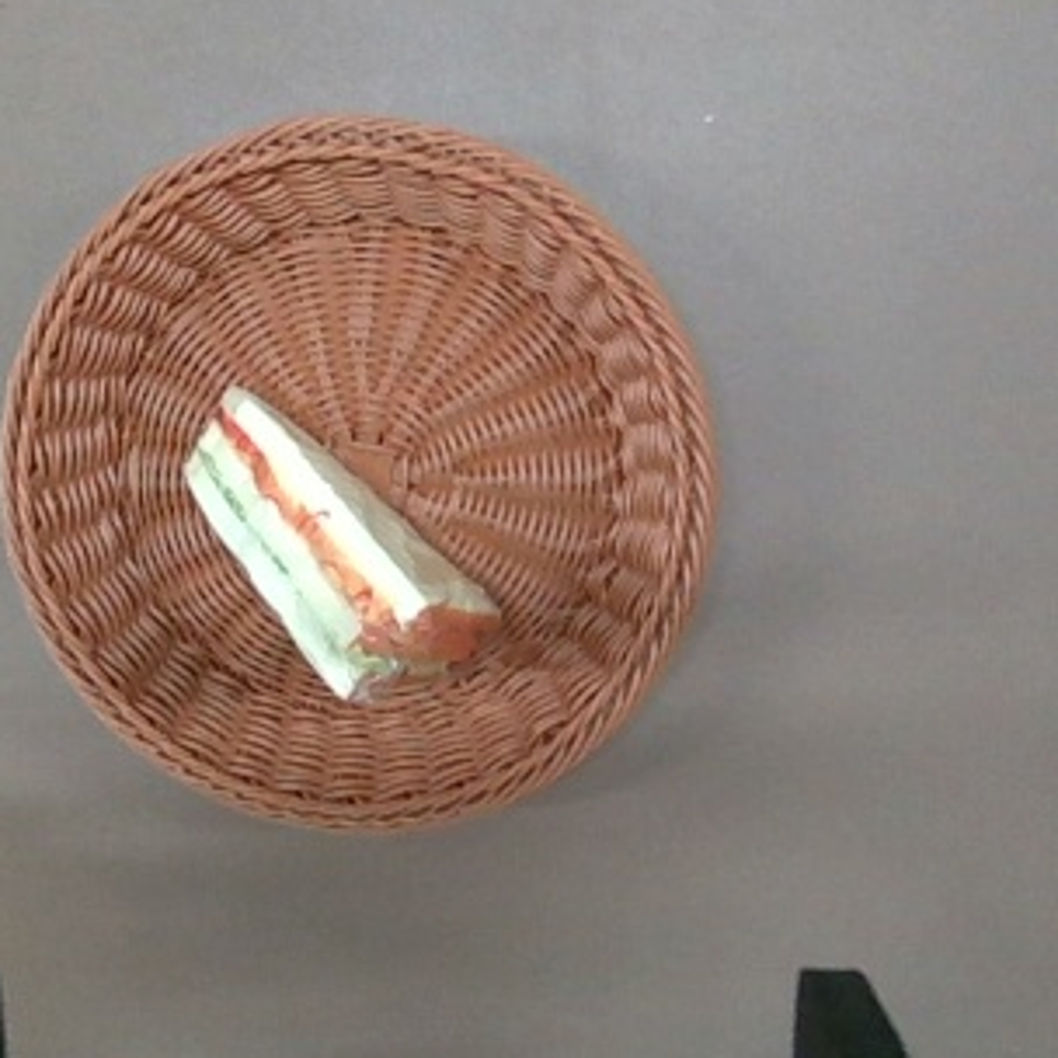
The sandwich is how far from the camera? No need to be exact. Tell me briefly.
The sandwich has a depth from the camera of 51cm.

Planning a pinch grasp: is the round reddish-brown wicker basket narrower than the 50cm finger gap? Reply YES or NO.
YES

